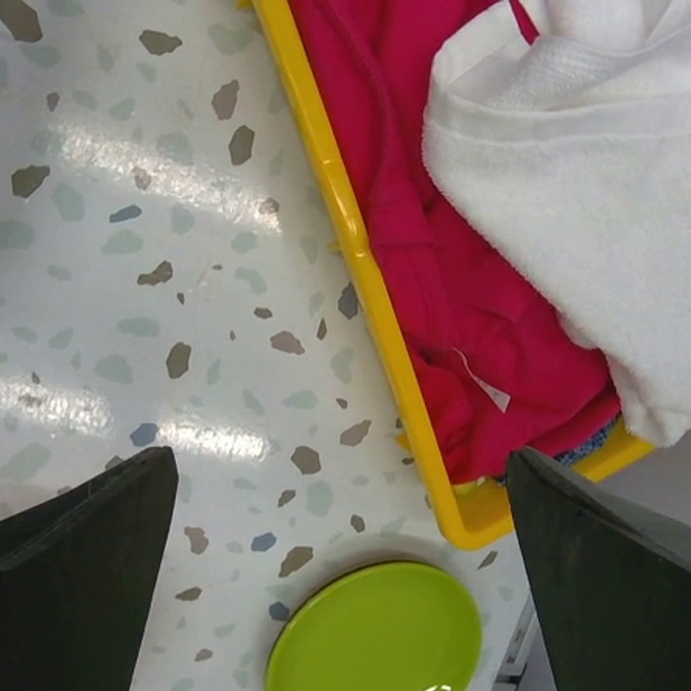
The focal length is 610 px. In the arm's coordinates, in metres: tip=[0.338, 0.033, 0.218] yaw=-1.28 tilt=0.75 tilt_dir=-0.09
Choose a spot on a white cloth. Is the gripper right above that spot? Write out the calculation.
White cloth: pixel (603, 154)
Spot straight below the gripper: (221, 348)
Error right in the picture ≈ 0.158 m
Error up in the picture ≈ 0.094 m
Picture right, in the arm's axes = (cos(yaw), sin(yaw)) = (cos(-1.28), sin(-1.28)) = (0.287, -0.958)
Picture up, in the arm's axes = (-sin(yaw), cos(yaw)) = (0.958, 0.287)
Move = error right × picture right + error up × picture up = 0.158 × (0.287, -0.958) + 0.094 × (0.958, 0.287) = (0.135, -0.124) m
Target = tip + move = (0.338, 0.033) + (0.135, -0.124) = (0.473, -0.091) m
Length of the move = √(0.135² + (-0.124)²) = 0.183 m
Lined up (within 0.02 m)? 0.183 ≥ 0.02, so no
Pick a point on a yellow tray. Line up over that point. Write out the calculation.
Yellow tray: pixel (475, 517)
Spot straight below the gripper: (221, 348)
Error right in the picture ≈ 0.139 m
Error up in the picture ≈ -0.102 m
Picture right, in the arm's axes = (cos(yaw), sin(yaw)) = (cos(-1.28), sin(-1.28)) = (0.287, -0.958)
Picture up, in the arm's axes = (-sin(yaw), cos(yaw)) = (0.958, 0.287)
Move = error right × picture right + error up × picture up = 0.139 × (0.287, -0.958) + (-0.102) × (0.958, 0.287) = (-0.058, -0.162) m
Target = tip + move = (0.338, 0.033) + (-0.058, -0.162) = (0.280, -0.129) m
Length of the move = √((-0.058)² + (-0.162)²) = 0.172 m
Lined up before moving (within 0.02 m)? 0.172 ≥ 0.02, so no
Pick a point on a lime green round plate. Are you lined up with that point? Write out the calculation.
Lime green round plate: pixel (374, 660)
Spot straight below the gripper: (221, 348)
Error right in the picture ≈ 0.092 m
Error up in the picture ≈ -0.215 m
Picture right, in the arm's axes = (cos(yaw), sin(yaw)) = (cos(-1.28), sin(-1.28)) = (0.287, -0.958)
Picture up, in the arm's axes = (-sin(yaw), cos(yaw)) = (0.958, 0.287)
Move = error right × picture right + error up × picture up = 0.092 × (0.287, -0.958) + (-0.215) × (0.958, 0.287) = (-0.180, -0.150) m
Target = tip + move = (0.338, 0.033) + (-0.180, -0.150) = (0.158, -0.117) m
Length of the move = √((-0.180)² + (-0.150)²) = 0.234 m
Lined up (within 0.02 m)? 0.234 ≥ 0.02, so no
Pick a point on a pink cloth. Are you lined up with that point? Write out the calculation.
Pink cloth: pixel (472, 315)
Spot straight below the gripper: (221, 348)
Error right in the picture ≈ 0.121 m
Error up in the picture ≈ 0.020 m
Picture right, in the arm's axes = (cos(yaw), sin(yaw)) = (cos(-1.28), sin(-1.28)) = (0.287, -0.958)
Picture up, in the arm's axes = (-sin(yaw), cos(yaw)) = (0.958, 0.287)
Move = error right × picture right + error up × picture up = 0.121 × (0.287, -0.958) + 0.020 × (0.958, 0.287) = (0.054, -0.110) m
Target = tip + move = (0.338, 0.033) + (0.054, -0.110) = (0.392, -0.077) m
Length of the move = √(0.054² + (-0.110)²) = 0.123 m
Lined up (within 0.02 m)? 0.123 ≥ 0.02, so no
